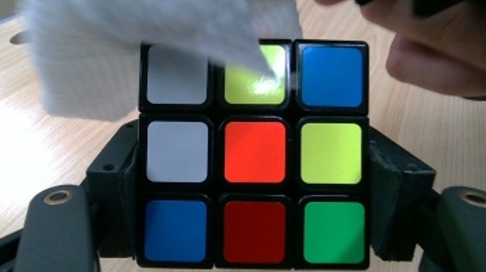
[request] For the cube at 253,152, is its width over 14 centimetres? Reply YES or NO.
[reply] NO
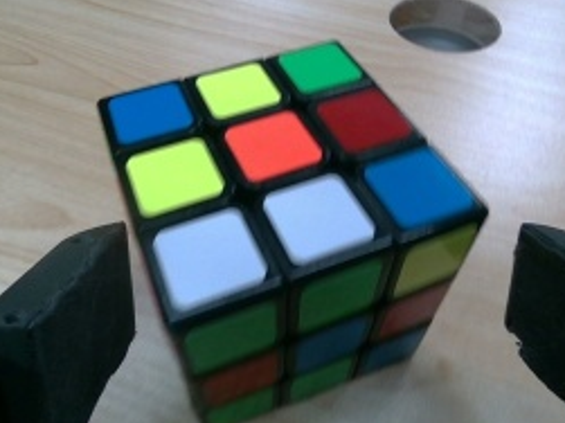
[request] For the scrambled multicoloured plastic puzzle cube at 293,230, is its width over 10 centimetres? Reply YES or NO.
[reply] NO
